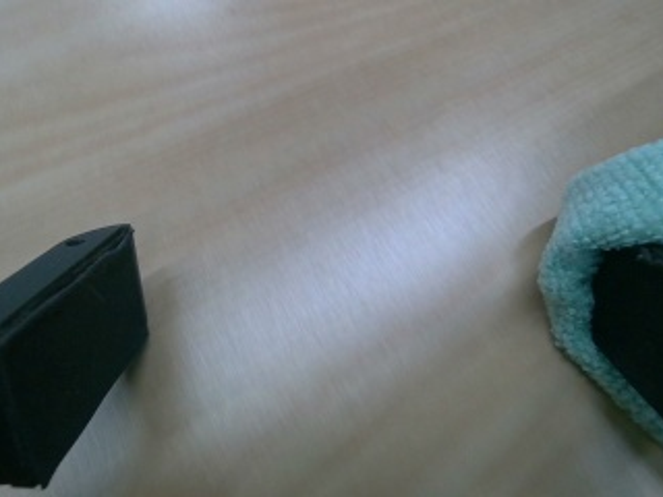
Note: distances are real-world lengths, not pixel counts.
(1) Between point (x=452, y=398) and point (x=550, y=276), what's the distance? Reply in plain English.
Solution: The distance separating point (x=452, y=398) and point (x=550, y=276) is roughly 31 millimetres.
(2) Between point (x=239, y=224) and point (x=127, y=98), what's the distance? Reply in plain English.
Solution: The distance separating point (x=239, y=224) and point (x=127, y=98) is roughly 49 millimetres.
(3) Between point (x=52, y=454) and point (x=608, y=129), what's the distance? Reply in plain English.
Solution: The distance separating point (x=52, y=454) and point (x=608, y=129) is roughly 139 millimetres.
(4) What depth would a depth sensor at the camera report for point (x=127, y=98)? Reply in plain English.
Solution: The camera depth at point (x=127, y=98) is 119 millimetres.
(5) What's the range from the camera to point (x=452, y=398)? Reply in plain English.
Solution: Point (x=452, y=398) appears at a camera distance of 91 millimetres.
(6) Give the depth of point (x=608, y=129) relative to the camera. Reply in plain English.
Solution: Looking through the camera, point (x=608, y=129) is about 118 millimetres away.
